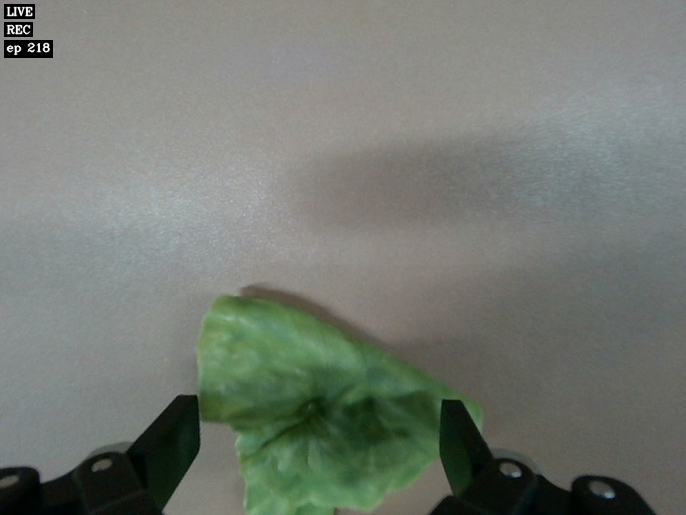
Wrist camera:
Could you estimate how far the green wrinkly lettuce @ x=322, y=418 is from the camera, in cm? 16.1 centimeters
